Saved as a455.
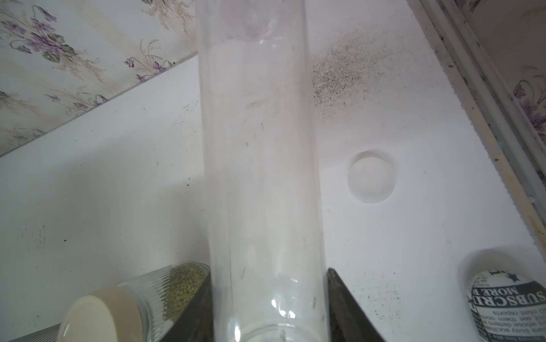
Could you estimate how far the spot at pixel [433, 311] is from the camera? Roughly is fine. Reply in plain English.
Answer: Close to 21 cm.
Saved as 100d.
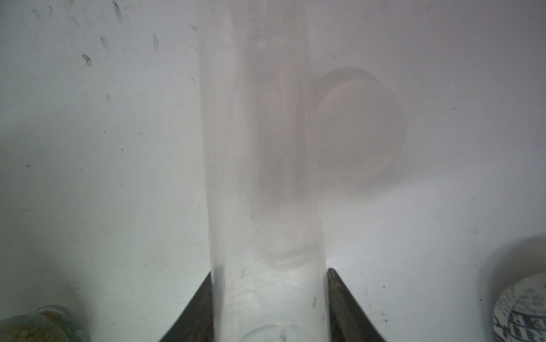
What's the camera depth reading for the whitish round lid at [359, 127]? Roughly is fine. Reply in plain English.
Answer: Maybe 13 cm.
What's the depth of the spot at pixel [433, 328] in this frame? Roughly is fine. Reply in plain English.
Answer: About 14 cm from the camera.
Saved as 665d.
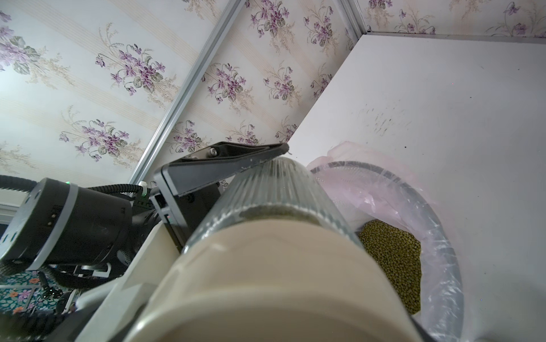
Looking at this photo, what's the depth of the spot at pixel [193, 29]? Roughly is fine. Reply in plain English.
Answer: I'd estimate 50 cm.
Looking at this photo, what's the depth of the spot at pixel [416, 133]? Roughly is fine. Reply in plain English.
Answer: The camera is 46 cm from the spot at pixel [416, 133].
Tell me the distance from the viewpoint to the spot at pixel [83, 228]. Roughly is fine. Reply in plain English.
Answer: About 14 cm.
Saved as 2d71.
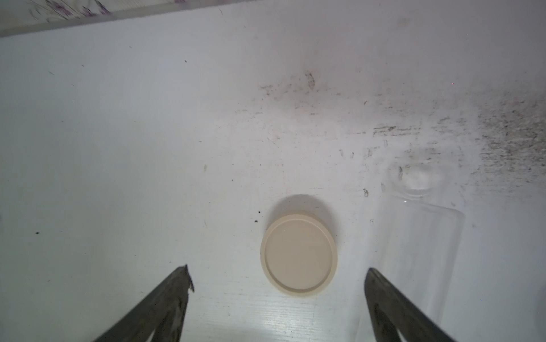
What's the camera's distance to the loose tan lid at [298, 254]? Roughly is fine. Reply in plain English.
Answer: The depth is 20 cm.
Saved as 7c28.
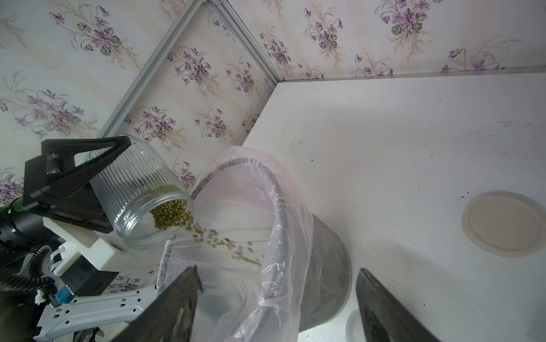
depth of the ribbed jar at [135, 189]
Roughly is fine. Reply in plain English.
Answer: The depth is 21 cm.
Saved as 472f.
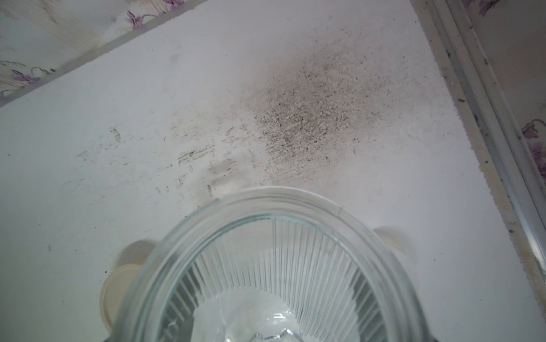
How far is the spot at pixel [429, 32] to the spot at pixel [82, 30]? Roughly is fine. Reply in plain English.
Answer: roughly 42 cm
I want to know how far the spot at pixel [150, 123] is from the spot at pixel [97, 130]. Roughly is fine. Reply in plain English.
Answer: About 7 cm.
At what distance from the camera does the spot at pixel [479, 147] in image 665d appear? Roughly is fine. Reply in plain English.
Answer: About 38 cm.
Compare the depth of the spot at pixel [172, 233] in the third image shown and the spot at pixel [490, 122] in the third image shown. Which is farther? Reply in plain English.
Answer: The spot at pixel [490, 122] in the third image shown, by depth.
